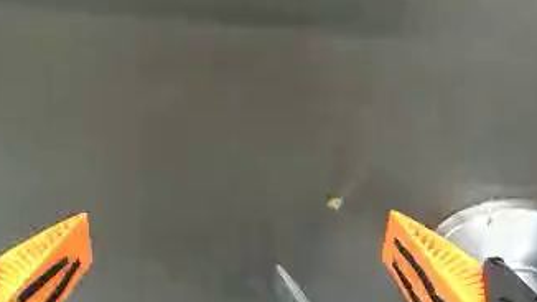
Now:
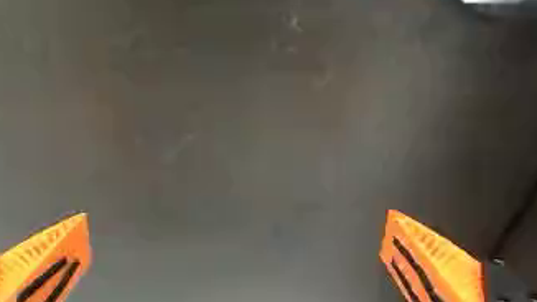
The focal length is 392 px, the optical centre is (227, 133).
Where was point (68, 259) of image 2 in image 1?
on the gripper
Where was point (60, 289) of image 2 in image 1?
on the gripper
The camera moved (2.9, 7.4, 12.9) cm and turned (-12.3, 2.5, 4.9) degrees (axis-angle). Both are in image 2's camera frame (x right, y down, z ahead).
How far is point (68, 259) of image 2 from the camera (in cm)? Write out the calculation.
In image 1: it moves with the camera, so can't triangulate
Depth by eye: about 16.2 cm
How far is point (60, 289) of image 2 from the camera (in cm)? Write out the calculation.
In image 1: it moves with the camera, so can't triangulate
Depth by eye: about 15.9 cm
